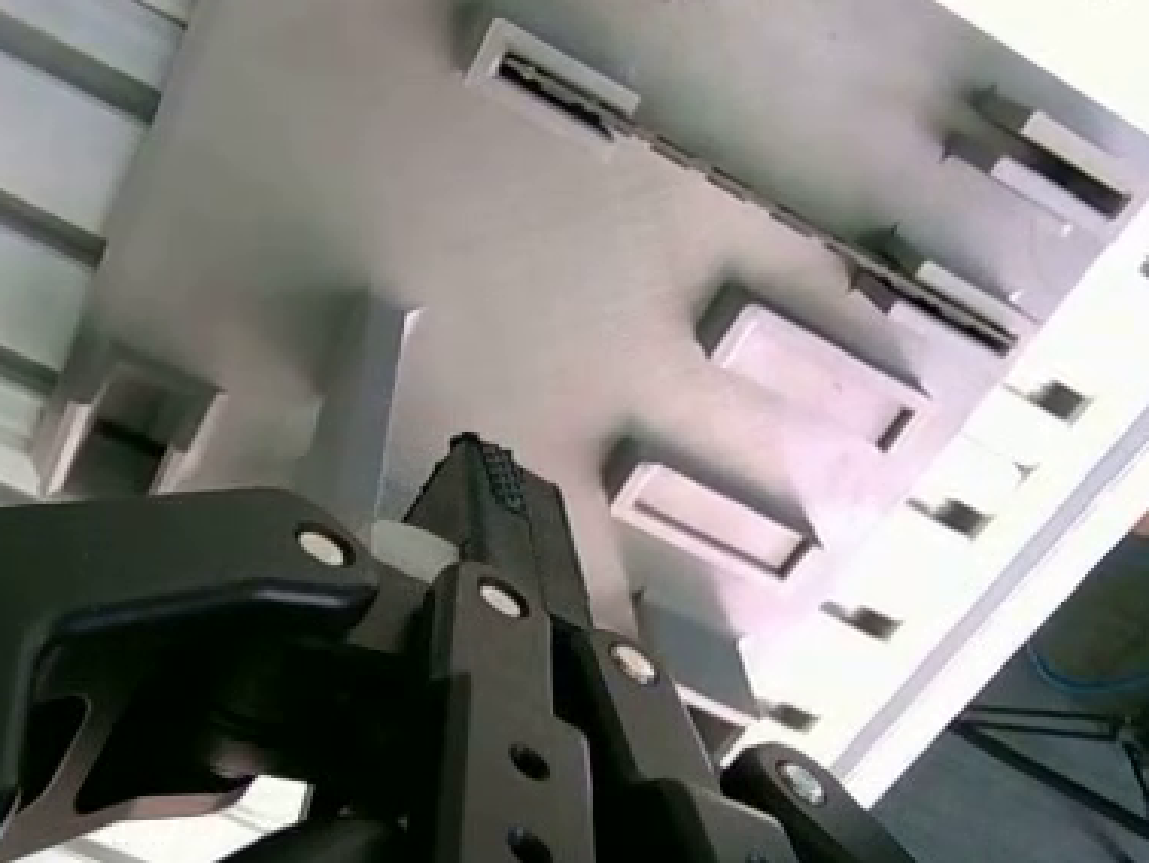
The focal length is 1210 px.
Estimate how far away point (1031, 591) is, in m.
0.35
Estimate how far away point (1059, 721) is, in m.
1.32
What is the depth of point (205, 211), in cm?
29.3
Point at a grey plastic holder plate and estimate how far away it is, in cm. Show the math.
Pixel: (338, 159)
Endpoints: (178, 72), (987, 391)
Span in pixels = √((987 - 178)² + (391 - 72)²) = 870 px
Real span ≈ 21.6 cm
Distance = focal length · real span / span in pixels = 1210 · 21.6 / 870 = 30.0 cm
